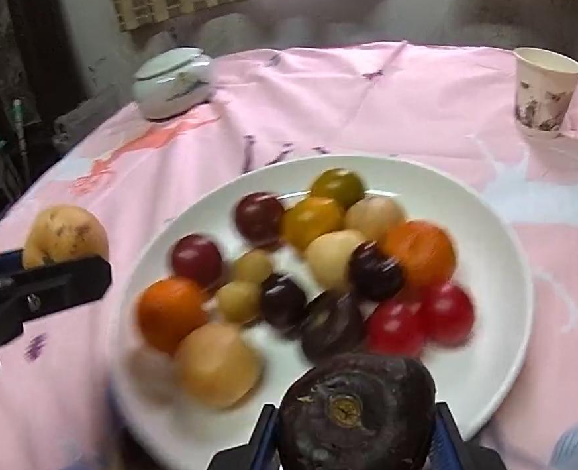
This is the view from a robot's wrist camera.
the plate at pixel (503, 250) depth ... 0.217 meters
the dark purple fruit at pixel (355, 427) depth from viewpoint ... 0.093 meters
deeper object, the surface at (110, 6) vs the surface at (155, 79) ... the surface at (110, 6)
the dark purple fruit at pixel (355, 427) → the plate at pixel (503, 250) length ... 0.171 meters
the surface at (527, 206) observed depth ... 0.275 meters
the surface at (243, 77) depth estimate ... 0.647 meters
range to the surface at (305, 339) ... 0.208 meters
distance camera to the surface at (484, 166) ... 0.327 meters
